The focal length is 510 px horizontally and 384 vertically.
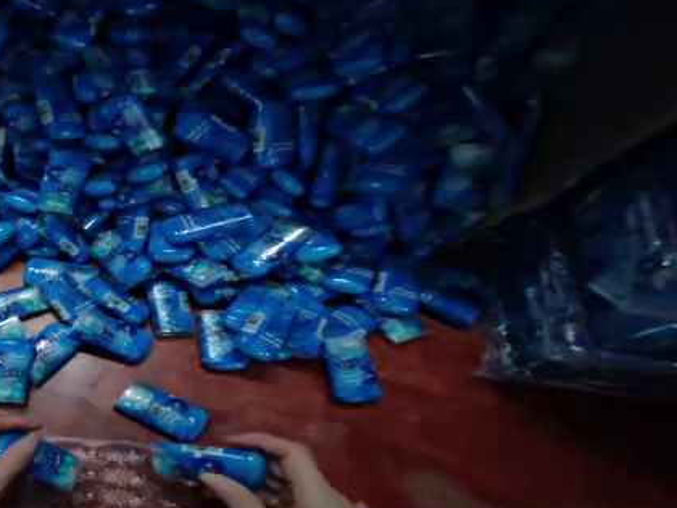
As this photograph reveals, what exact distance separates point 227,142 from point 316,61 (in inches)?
4.42

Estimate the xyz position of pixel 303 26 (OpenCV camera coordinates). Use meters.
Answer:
(-0.033, -0.246, 0.491)

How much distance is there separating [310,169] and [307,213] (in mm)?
50

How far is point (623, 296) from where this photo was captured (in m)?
0.434

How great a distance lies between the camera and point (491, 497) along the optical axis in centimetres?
46.7

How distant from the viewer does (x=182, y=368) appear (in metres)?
0.427

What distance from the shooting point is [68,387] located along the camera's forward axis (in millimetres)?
373

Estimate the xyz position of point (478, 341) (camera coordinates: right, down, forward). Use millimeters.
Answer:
(108, 104, 561)

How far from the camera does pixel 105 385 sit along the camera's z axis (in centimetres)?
38.5

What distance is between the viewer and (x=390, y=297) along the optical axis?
0.518m

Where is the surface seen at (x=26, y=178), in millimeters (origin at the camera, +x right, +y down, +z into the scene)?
(-266, -106, 429)

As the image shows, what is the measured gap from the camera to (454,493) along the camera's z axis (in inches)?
17.94

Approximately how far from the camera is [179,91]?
480mm

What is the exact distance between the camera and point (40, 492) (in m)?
0.309

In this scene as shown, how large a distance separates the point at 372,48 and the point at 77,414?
1.481 ft
